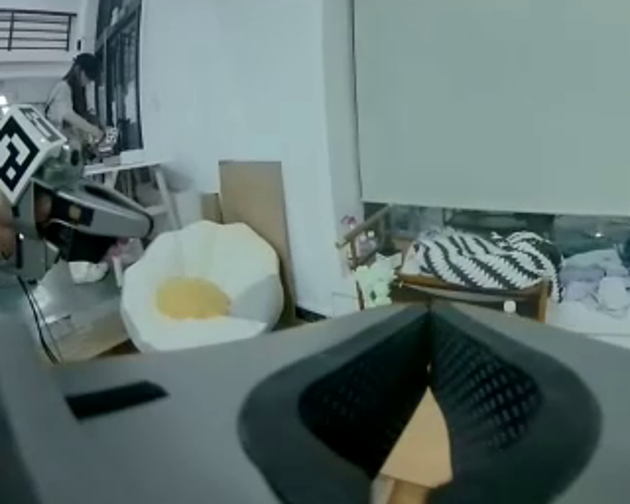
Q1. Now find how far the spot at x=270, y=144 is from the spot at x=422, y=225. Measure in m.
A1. 0.981m

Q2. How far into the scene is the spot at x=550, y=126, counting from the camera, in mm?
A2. It's roughly 863mm from the lens.

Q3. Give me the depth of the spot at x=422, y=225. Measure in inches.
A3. The depth is 63.9in.

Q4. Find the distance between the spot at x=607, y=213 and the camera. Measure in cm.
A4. Depth: 84.2cm.

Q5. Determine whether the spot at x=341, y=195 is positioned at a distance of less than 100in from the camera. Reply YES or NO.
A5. YES.

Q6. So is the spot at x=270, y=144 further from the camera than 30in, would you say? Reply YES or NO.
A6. YES.

